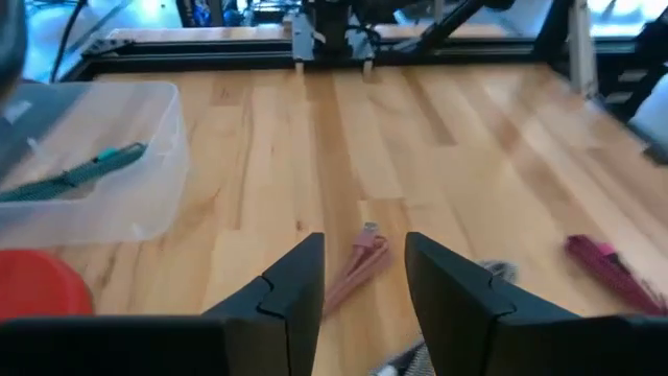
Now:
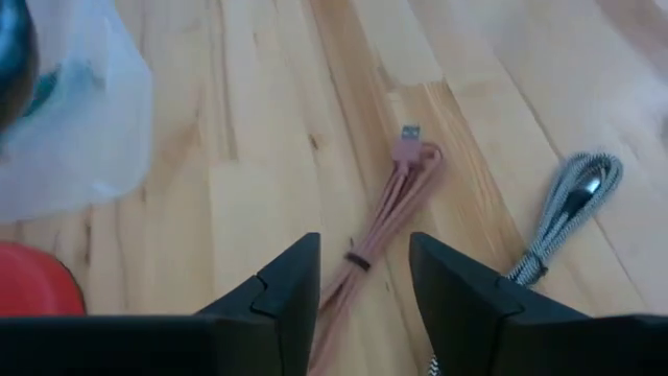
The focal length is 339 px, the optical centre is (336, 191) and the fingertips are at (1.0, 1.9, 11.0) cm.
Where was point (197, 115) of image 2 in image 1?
[218, 192]
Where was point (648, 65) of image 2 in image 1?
[548, 211]
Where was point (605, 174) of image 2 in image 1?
[503, 275]
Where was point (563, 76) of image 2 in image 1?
[487, 209]
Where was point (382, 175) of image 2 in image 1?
[344, 254]
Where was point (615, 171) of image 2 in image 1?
[512, 275]
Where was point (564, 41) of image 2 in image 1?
[490, 187]
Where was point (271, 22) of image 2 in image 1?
[285, 142]
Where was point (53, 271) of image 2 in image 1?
[79, 283]
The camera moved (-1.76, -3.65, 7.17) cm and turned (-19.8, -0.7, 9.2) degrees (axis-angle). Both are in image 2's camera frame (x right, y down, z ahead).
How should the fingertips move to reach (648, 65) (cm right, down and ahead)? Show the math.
Same point in image 1: (548, 211)
Lens distortion: small
Without the rotation = (548, 211) rotated by (19.8, 0.7, -9.2) degrees = (557, 53)
Disparity in x = 557 - 648 = -91 px
Pixels from centre = 557 - 336 = 221 px
Depth = (focal length · move right - pixels from centre · move ahead) / disparity = (339 · (-1.76) - 221 · 7.17) / (-91) = (-596.64 - 1584.57) / (-91) = -2181.21 / (-91) = 24.0 cm
Right of the camera ≈ 22.4 cm
Down from the camera ≈ -9.0 cm
From the fingertips = (right, down, depth) - fingertips = (22.4, -9.0, 24.0) - (1.0, 1.9, 11.0) = (21.4, -10.9, 13.0) cm
Would closing now pinch that exact spot? no
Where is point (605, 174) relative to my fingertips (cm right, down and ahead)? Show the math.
Same point in image 1: (503, 275)
Lens distortion: small
Without the rotation = (503, 275) rotated by (19.8, 0.7, -9.2) degrees = (508, 129)
Disparity in x = 508 - 605 = -97 px
Pixels from centre = 508 - 336 = 172 px
Depth = (focal length · move right - pixels from centre · move ahead) / disparity = (339 · (-1.76) - 172 · 7.17) / (-97) = (-596.64 - 1233.24) / (-97) = -1829.88 / (-97) = 18.9 cm
Right of the camera ≈ 15.2 cm
Down from the camera ≈ -0.9 cm
From the fingertips = (right, down, depth) - fingertips = (15.2, -0.9, 18.9) - (1.0, 1.9, 11.0) = (14.2, -2.8, 7.9) cm
Would closing now pinch that exact spot? no
